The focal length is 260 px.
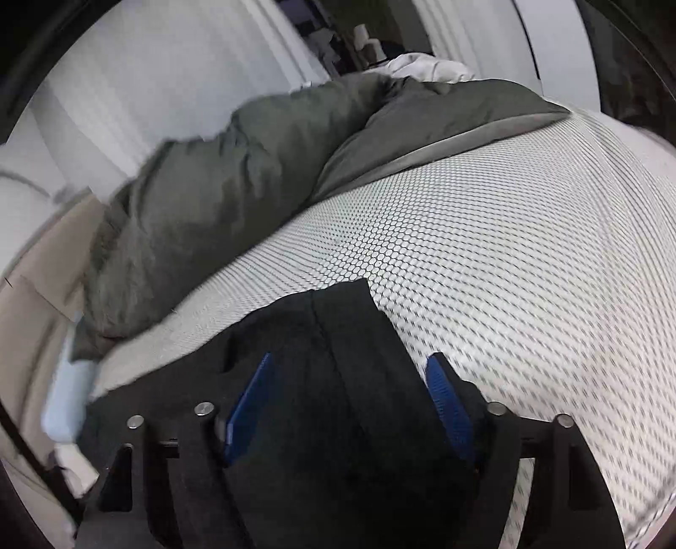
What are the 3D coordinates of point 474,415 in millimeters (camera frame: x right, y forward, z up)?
(41, 70, -41)

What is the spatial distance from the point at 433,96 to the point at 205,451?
60.1cm

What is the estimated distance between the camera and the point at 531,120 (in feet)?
0.950

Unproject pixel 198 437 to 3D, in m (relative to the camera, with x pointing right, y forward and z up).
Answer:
(-0.044, 0.059, -0.044)

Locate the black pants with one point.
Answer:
[334,338]

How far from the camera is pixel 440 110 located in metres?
0.367

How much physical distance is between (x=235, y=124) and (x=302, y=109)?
5.92 inches

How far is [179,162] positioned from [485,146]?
590 mm

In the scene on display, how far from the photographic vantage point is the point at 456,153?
14.00 inches

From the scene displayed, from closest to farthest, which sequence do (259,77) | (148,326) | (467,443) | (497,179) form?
(467,443) → (497,179) → (148,326) → (259,77)

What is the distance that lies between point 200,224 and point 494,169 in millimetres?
499

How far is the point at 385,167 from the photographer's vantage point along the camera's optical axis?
39.2 centimetres

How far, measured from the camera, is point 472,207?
275 mm

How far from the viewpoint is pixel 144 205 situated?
42.8 cm

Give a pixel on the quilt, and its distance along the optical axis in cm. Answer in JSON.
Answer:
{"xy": [220, 203], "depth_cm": 40.5}

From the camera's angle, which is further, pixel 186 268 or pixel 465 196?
pixel 186 268

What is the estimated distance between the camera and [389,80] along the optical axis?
1.608 feet

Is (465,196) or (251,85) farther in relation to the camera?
(251,85)

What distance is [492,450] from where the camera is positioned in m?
0.054

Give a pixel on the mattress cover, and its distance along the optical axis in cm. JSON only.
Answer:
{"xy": [528, 275], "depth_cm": 19.2}
